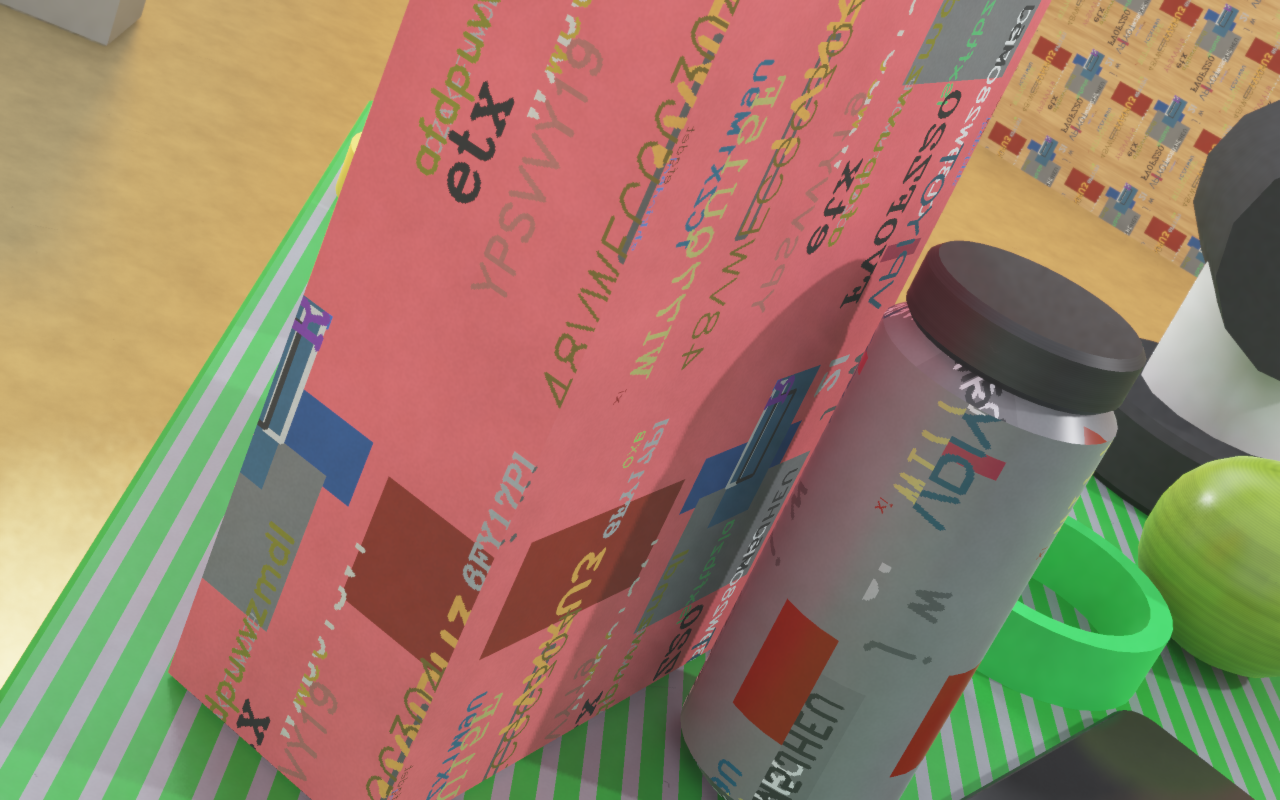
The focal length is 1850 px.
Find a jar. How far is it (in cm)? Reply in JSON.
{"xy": [911, 529], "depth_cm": 42.0}
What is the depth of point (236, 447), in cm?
51.8
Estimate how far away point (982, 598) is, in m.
0.429
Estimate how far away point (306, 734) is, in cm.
40.3
